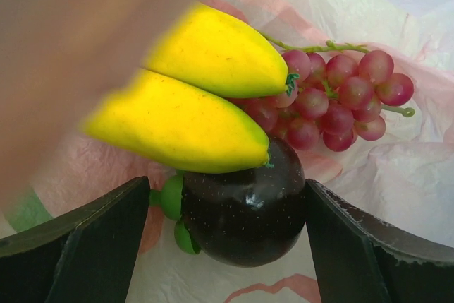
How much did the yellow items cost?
I can't tell what they cost from this photo.
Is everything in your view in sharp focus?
No, the large shape at the upper left is very blurry, while the grapes and the dark round item are clearer.
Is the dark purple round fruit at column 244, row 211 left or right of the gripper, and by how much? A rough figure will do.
right: 0.01 meters
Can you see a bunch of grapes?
Yes, there is a bunch of pinkish-red grapes at the upper right.
